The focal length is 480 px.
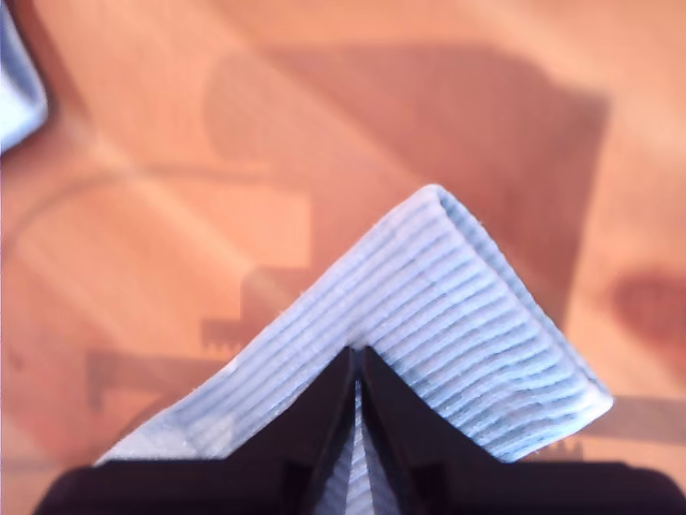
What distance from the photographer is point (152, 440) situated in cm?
14.4

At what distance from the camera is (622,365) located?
120 millimetres

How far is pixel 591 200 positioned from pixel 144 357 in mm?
130

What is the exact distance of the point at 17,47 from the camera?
139mm

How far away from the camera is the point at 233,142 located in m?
0.13

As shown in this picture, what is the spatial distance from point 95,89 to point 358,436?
4.77 inches

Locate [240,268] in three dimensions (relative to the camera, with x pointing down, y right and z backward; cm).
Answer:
(0.2, -3.1, -13.7)

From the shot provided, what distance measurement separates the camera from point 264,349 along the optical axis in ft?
0.44

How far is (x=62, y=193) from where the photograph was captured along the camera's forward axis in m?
0.14

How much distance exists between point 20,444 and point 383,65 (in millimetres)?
161

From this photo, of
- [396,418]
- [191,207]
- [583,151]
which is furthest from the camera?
[191,207]

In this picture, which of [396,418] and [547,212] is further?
[547,212]

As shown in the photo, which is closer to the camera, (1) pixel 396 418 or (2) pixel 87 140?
(1) pixel 396 418

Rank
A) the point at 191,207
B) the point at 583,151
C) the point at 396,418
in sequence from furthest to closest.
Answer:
the point at 191,207 → the point at 583,151 → the point at 396,418

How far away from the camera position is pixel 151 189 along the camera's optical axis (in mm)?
139

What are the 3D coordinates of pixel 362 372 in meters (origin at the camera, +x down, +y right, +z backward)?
(0.027, 0.003, -0.116)

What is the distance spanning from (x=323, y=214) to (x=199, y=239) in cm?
3.7

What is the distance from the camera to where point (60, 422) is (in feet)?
0.50

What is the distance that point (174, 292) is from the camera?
0.14m

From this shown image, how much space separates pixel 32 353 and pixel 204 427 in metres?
0.06

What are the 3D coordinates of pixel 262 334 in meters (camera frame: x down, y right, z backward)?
(0.021, -0.025, -0.135)

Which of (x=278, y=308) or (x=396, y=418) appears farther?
(x=278, y=308)

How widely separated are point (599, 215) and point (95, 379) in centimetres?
14.9
